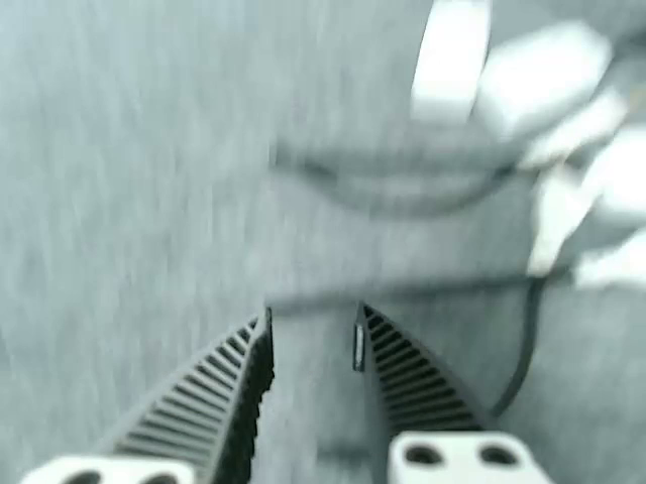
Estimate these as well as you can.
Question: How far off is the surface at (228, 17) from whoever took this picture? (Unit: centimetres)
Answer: Maybe 28.1 cm.

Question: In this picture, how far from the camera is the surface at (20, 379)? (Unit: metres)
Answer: The camera is 0.207 m from the surface at (20, 379).

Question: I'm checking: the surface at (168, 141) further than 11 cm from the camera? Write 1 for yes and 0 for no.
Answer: 1

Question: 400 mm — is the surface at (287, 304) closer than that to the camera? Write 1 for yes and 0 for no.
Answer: 1

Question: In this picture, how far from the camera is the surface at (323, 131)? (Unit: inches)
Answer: Roughly 9.3 in from the viewpoint.

